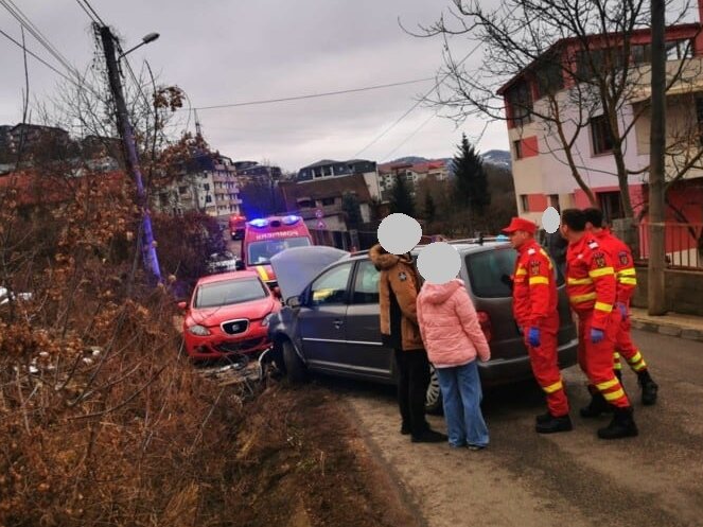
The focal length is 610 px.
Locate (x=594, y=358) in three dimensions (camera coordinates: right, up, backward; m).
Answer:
(1.84, -0.72, -4.56)

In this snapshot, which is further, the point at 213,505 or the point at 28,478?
the point at 213,505

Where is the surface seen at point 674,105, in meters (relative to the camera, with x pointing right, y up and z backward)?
(10.85, 5.30, -20.23)

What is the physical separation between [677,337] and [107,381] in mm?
7432

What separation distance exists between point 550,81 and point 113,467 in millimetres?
12113

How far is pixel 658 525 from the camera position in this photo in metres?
3.29

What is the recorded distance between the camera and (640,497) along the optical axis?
363 centimetres

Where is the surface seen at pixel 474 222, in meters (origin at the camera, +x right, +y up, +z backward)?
(8.75, 2.94, -43.01)

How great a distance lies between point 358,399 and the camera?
6.65 meters

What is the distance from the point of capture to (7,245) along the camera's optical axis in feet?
15.7

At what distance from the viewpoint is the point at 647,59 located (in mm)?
15742

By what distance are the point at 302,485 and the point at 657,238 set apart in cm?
709

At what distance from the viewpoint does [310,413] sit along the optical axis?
6370mm

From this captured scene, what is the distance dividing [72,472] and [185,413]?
6.19ft

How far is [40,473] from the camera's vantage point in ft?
9.58

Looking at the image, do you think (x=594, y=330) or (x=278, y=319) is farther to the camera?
(x=278, y=319)

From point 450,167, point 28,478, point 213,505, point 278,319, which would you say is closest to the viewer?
point 28,478

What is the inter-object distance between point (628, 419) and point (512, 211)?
41408mm

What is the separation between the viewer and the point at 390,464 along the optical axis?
15.4ft

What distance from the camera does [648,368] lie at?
21.5 ft

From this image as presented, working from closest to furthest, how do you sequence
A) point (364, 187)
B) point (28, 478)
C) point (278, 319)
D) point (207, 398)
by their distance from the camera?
point (28, 478)
point (207, 398)
point (278, 319)
point (364, 187)

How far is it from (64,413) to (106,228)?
5.14 ft

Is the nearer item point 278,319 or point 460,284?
point 460,284
